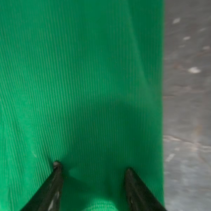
Question: Tell me the gap between the fingertips and the ribbed green cloth @ <60, 73>. Give it in inches.
Answer: 3

